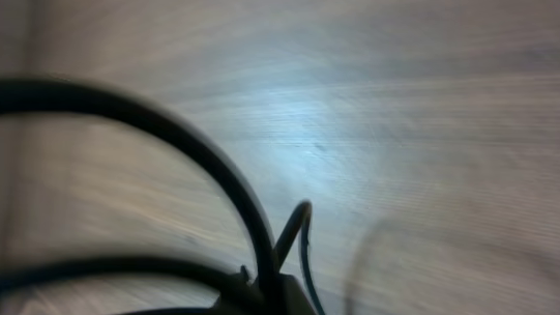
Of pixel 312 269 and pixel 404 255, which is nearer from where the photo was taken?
pixel 404 255

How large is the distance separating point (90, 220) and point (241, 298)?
457mm

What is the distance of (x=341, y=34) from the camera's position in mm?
255

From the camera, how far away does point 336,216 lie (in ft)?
0.80

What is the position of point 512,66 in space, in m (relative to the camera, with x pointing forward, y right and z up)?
(0.193, 0.130, 0.050)

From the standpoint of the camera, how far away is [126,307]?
386 millimetres

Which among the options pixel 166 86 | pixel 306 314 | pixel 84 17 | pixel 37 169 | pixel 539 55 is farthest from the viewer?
pixel 37 169

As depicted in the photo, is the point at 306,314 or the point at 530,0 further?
the point at 530,0

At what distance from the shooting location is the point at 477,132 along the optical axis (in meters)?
0.20

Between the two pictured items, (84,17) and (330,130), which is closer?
(330,130)

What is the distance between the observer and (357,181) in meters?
0.24

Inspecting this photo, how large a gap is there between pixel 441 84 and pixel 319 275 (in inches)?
6.08

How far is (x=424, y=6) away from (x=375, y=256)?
0.17 meters

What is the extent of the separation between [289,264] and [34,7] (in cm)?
72.4

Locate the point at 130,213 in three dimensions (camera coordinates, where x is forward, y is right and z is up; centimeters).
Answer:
(39.6, -18.0, -6.8)

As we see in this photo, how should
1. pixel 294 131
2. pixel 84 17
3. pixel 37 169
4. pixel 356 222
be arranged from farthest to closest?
pixel 37 169 → pixel 84 17 → pixel 294 131 → pixel 356 222

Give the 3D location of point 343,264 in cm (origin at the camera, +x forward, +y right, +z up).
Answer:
(23.9, 4.5, -7.6)

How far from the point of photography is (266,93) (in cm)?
29.1

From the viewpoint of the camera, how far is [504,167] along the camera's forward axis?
0.19 m

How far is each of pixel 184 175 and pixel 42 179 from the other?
379mm

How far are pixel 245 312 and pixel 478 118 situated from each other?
18.5 centimetres

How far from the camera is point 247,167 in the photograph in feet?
0.97

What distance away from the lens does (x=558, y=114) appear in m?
0.18
